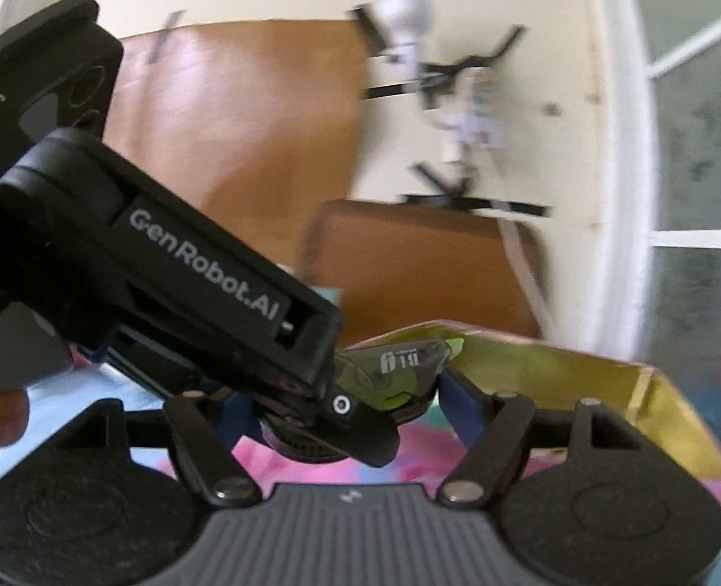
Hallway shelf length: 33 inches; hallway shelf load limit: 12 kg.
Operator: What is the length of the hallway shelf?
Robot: 33 inches.
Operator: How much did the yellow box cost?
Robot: Can't tell from the photo.
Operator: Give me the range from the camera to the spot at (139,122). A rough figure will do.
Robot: 57 centimetres
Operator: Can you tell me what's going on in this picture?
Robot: A black gripper holds a small dark green object beside an open yellow box, with brown panels and a pale wall behind.
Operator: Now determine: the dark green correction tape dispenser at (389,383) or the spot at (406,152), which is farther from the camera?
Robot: the spot at (406,152)
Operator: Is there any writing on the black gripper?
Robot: Yes, there is white lettering on the black gripper.
